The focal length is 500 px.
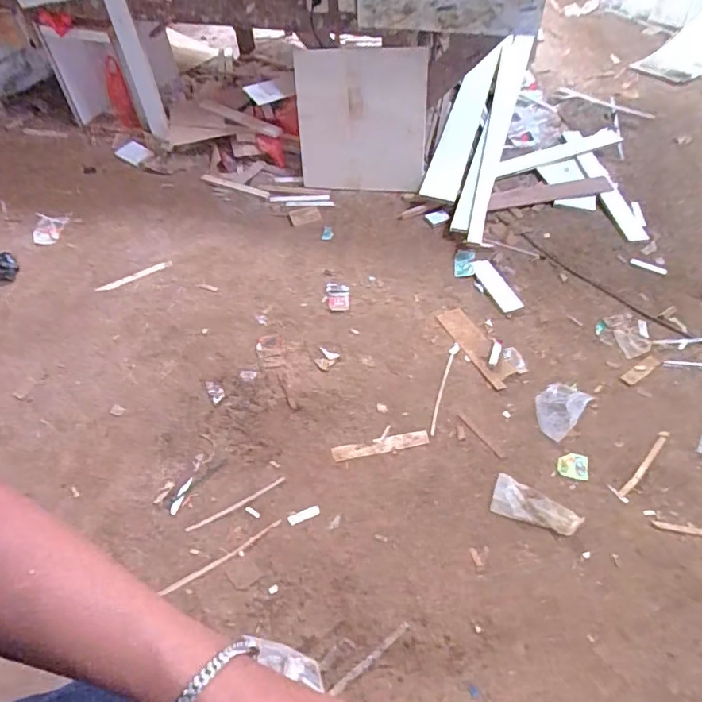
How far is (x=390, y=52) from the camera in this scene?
2.05 meters

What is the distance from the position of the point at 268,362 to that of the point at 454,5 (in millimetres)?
1476

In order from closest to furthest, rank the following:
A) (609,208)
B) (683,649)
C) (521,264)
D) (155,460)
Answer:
(683,649) < (155,460) < (521,264) < (609,208)

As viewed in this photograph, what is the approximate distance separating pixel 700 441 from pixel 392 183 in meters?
1.74

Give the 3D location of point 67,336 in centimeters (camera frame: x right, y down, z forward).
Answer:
(-110.4, -5.7, 196.2)

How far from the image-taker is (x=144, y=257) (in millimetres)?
2233

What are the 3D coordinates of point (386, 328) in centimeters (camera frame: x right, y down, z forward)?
(12.7, -8.1, 180.6)

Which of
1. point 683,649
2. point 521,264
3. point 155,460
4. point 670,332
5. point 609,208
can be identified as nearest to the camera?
point 683,649

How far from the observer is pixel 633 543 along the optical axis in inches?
51.78

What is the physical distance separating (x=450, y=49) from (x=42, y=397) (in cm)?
204.0

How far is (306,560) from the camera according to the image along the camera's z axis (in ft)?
4.28

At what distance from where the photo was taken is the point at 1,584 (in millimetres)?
277

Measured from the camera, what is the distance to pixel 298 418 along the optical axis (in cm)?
160.5

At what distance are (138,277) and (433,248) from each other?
123.8 centimetres

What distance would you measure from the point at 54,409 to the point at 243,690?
1.72m

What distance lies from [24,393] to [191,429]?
653 millimetres

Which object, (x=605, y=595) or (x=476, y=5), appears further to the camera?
(x=476, y=5)

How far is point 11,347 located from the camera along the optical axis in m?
1.91

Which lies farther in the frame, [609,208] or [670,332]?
[609,208]

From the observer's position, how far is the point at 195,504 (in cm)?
144.5

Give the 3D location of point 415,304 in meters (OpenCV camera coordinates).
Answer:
(0.240, -0.172, 1.865)

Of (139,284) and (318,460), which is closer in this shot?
(318,460)

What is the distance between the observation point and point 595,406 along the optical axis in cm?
156.7
